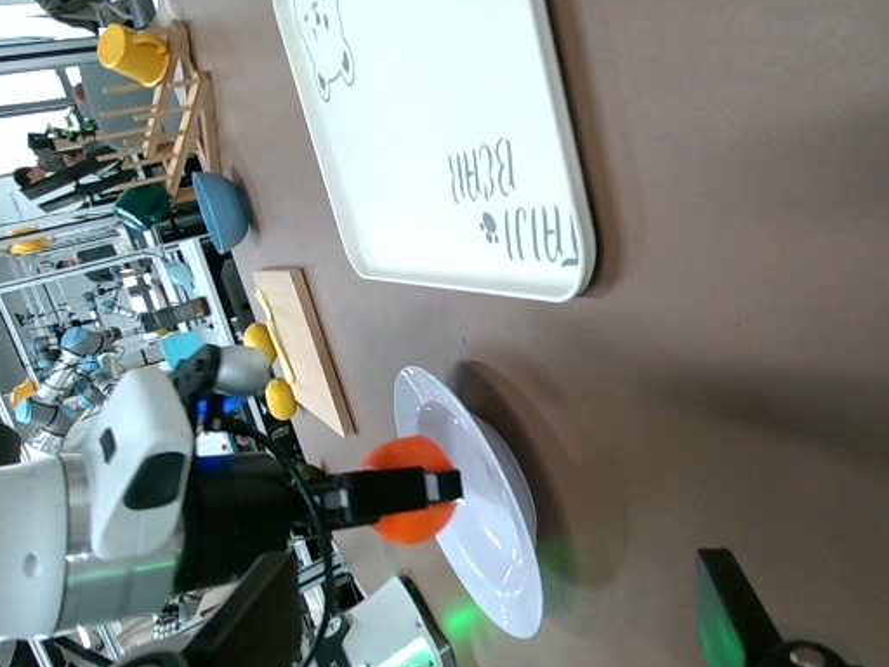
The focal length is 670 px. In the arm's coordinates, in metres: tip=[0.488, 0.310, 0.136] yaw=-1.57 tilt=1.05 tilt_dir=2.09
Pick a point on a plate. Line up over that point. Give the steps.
Plate: pixel (488, 539)
Where the gripper would land: (841, 370)
Offset right in the picture ~ -0.235 m
Offset up in the picture ~ -0.307 m
Picture right, in the arm's axes = (cos(yaw), sin(yaw)) = (cos(-1.57), sin(-1.57)) = (0.001, -1.000)
Picture up, in the arm's axes = (-sin(yaw), cos(yaw)) = (1.000, 0.001)
Move = offset right * picture right + offset up * picture up = -0.235 * (0.001, -1.000) + (-0.307) * (1.000, 0.001) = (-0.307, 0.235) m
New position = tip + move = (0.488, 0.310) + (-0.307, 0.235) = (0.181, 0.545) m
Length of the move = sqrt((-0.307)**2 + 0.235**2) = 0.387 m
Already lined up (within 0.02 m)? 0.387 >= 0.02, so no
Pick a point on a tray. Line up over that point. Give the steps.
Tray: pixel (410, 9)
Where the gripper would land: (841, 370)
Offset right in the picture ~ -0.304 m
Offset up in the picture ~ 0.082 m
Picture right, in the arm's axes = (cos(yaw), sin(yaw)) = (cos(-1.57), sin(-1.57)) = (0.001, -1.000)
Picture up, in the arm's axes = (-sin(yaw), cos(yaw)) = (1.000, 0.001)
Move = offset right * picture right + offset up * picture up = -0.304 * (0.001, -1.000) + 0.082 * (1.000, 0.001) = (0.082, 0.304) m
New position = tip + move = (0.488, 0.310) + (0.082, 0.304) = (0.570, 0.614) m
Length of the move = sqrt(0.082**2 + 0.304**2) = 0.315 m
Already lined up (within 0.02 m)? 0.315 >= 0.02, so no
